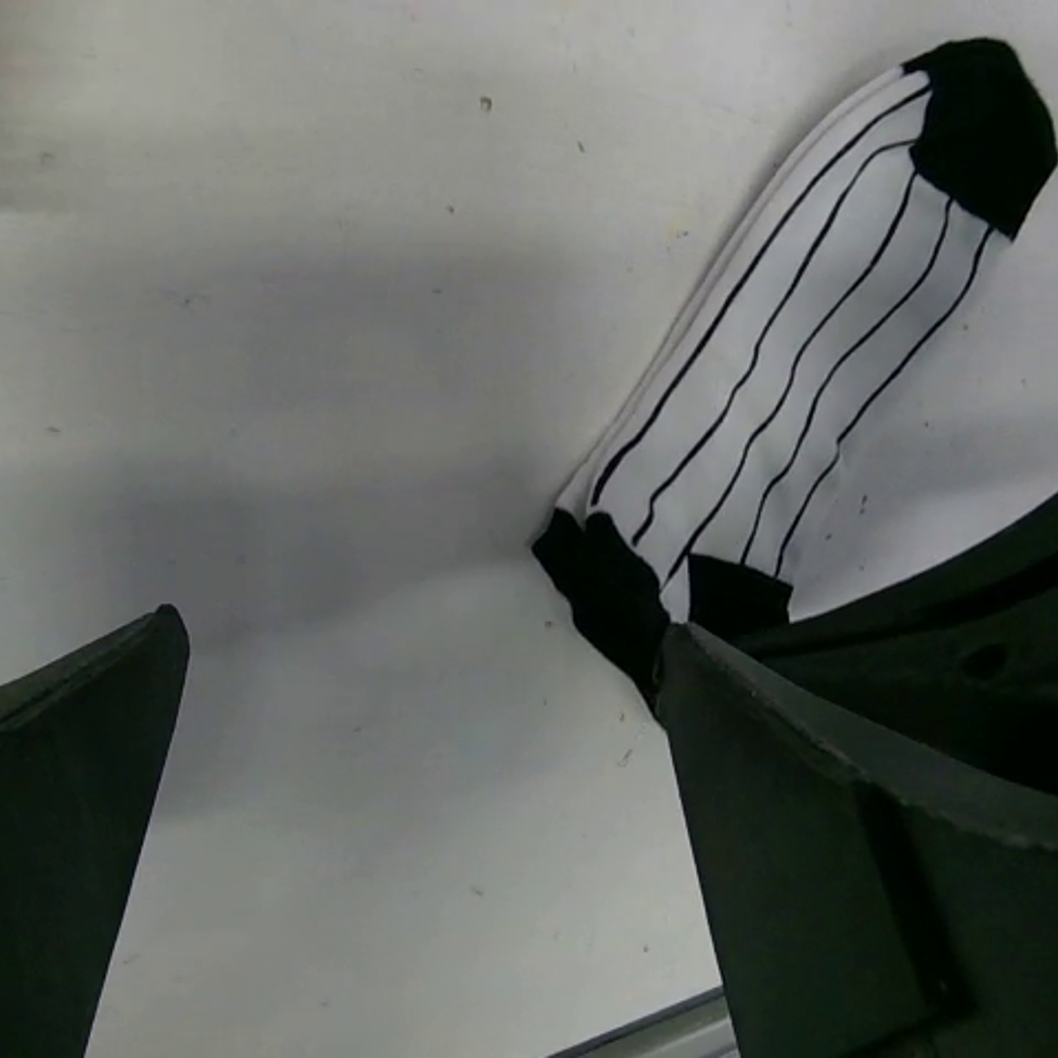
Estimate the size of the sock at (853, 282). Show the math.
Real size ~ 20.3 cm
Endpoints: (608, 655), (1008, 47)
Apparent size = sqrt((1008 - 608)**2 + (655 - 47)**2) = 728 px
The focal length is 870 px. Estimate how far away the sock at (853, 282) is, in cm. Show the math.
Distance from the camera = focal length * real size / apparent size = 870 * 20.3 / 728 = 24.3 cm
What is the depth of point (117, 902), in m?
0.122
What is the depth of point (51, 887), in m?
0.102
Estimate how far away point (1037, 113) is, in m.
0.250
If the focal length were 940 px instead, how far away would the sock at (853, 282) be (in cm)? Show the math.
Distance from the camera = focal length * real size / apparent size = 940 * 20.3 / 728 = 26.2 cm
